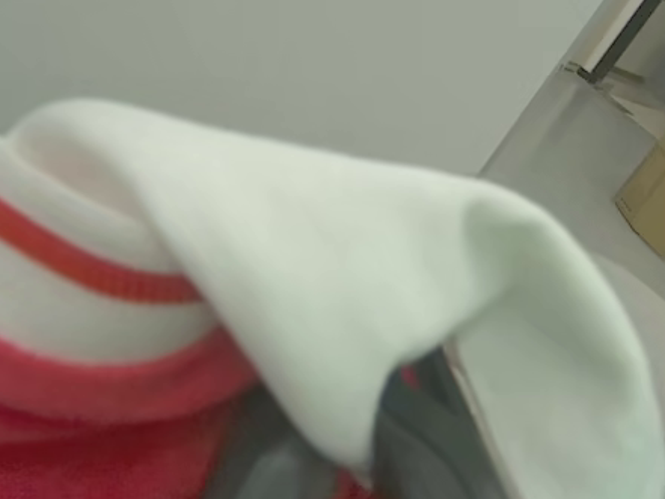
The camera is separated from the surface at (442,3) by 33.5 in.
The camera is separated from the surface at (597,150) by 121.4 in.
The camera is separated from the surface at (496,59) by 39.0 in.
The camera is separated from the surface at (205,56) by 28.3 in.
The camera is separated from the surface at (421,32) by 34.2 in.
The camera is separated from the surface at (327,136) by 35.3 in.
